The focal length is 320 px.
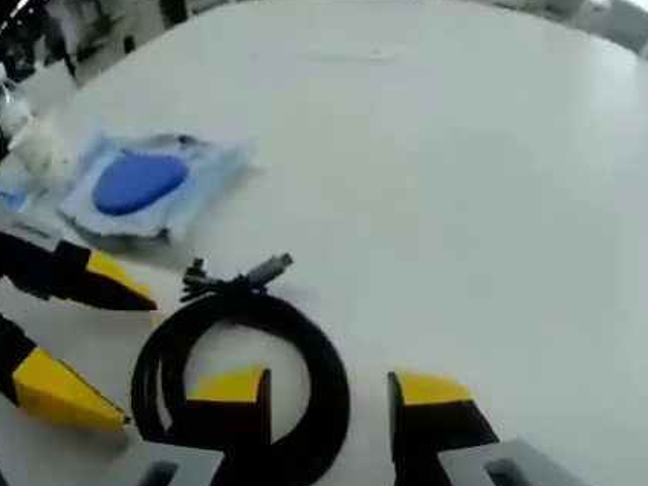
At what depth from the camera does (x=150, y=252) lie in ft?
0.677

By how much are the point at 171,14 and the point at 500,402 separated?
377.6 cm

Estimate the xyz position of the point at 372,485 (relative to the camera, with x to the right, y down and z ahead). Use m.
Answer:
(0.020, 0.105, 0.110)

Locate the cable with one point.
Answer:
[291,321]

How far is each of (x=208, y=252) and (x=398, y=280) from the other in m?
0.119

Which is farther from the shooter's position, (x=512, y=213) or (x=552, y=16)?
(x=552, y=16)

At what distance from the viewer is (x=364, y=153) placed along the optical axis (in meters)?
0.244

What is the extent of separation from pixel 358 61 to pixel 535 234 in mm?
308

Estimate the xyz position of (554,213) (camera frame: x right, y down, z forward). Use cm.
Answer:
(16.2, -2.0, 18.6)

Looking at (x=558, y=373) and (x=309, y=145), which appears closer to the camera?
(x=558, y=373)

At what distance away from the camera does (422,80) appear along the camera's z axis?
32.0 cm

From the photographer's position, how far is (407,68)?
34.4 cm

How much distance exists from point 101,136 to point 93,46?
5409 millimetres

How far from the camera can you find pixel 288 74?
364 mm

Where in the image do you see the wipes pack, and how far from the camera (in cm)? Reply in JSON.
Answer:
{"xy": [145, 184], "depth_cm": 23.8}

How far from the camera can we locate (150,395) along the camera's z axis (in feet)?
0.441

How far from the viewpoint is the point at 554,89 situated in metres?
0.302

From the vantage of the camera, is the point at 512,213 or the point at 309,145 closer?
the point at 512,213

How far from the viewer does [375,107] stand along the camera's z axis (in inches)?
11.29
